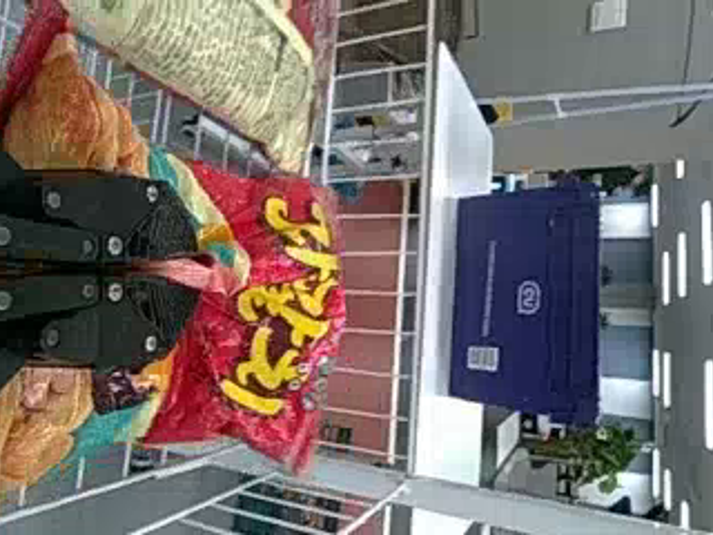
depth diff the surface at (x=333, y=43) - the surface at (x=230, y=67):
0.119 metres
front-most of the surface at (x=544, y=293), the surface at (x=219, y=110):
The surface at (x=219, y=110)
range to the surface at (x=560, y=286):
1.055 metres
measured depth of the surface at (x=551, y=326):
1.048 metres
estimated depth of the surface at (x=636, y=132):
1.987 metres
